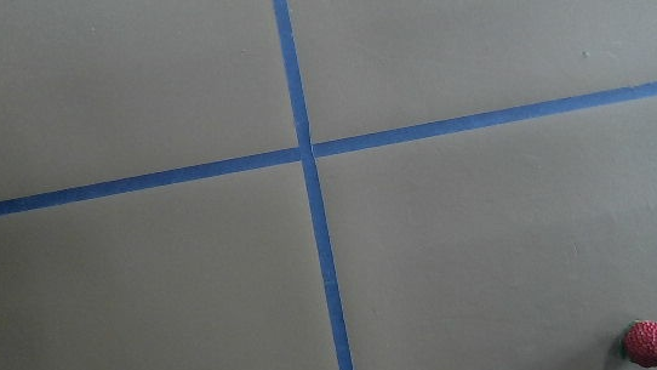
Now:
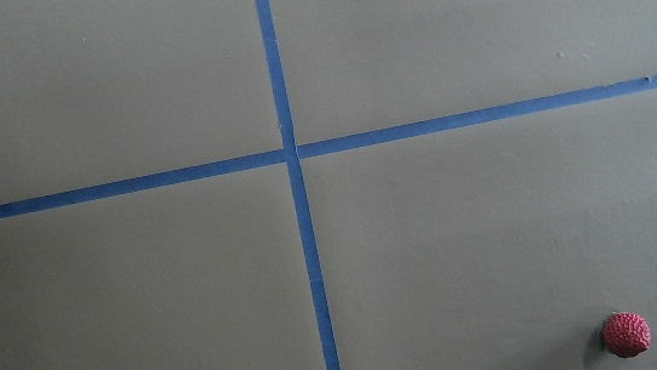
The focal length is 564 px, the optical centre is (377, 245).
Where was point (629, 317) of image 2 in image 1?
[653, 326]
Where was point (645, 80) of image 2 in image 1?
out of view
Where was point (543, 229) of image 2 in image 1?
[565, 234]
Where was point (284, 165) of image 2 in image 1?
[299, 164]
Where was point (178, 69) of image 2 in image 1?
[190, 62]
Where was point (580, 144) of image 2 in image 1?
[604, 147]
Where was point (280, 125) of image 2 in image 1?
[295, 122]
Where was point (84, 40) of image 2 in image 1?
[91, 30]
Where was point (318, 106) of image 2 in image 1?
[334, 103]
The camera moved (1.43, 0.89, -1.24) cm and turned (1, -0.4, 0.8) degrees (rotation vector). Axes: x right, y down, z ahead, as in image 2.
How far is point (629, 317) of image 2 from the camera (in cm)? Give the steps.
In image 1: (653, 326)
Lens distortion: small
Without the rotation = (653, 326) rotated by (-1, 0.4, -0.8) degrees = (660, 332)
Disparity in x = 660 - 629 = 31 px
Pixels from centre = 660 - 377 = 283 px
Depth = (focal length × move right - pixels from centre × move ahead) / disparity = (564 × 1.43 - 283 × (-1.24)) / 31 = (806.52 - (-350.92)) / 31 = 1157.44 / 31 = 37.3 cm
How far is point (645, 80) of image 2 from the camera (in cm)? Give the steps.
In image 1: out of view, so can't triangulate
Depth ≈ 40.8 cm
